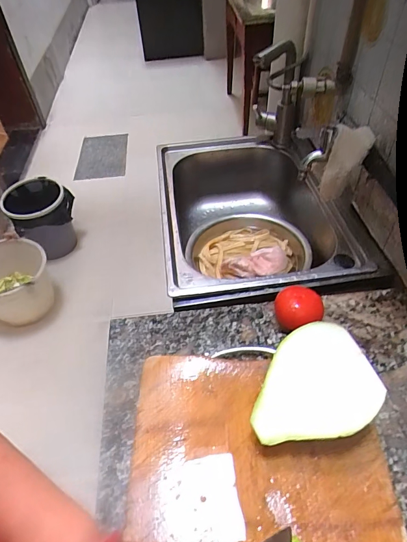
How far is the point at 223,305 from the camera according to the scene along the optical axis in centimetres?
61.2

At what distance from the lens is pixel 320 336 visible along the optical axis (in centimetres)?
43.3

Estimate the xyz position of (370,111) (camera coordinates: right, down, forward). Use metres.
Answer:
(0.293, -0.279, 0.636)

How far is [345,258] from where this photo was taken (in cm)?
68.0

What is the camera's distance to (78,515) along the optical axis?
32.0 cm

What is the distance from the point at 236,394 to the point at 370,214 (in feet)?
1.382

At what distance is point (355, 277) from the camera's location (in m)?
0.629

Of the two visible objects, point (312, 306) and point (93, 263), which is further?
point (93, 263)

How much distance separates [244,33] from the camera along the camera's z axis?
1.803 meters

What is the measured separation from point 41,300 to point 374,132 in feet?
4.396

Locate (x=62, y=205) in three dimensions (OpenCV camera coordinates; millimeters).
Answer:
(-592, -275, 1530)

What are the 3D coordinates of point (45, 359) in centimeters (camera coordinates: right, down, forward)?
(-61.3, 34.4, 140.8)

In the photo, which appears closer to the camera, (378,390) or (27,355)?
(378,390)

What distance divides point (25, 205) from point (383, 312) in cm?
144.9

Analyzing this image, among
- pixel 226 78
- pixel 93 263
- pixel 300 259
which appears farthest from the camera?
pixel 226 78

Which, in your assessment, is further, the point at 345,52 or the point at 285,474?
the point at 345,52

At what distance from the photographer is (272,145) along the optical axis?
936 mm

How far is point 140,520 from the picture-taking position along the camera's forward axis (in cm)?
39.3

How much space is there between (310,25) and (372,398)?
0.819 m

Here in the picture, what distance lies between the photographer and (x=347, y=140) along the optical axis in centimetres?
59.4

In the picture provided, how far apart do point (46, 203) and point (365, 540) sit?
1520mm

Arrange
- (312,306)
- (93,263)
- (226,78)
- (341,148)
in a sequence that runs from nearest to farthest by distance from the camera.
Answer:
(312,306) → (341,148) → (93,263) → (226,78)

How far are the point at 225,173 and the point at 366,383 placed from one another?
72.7 cm
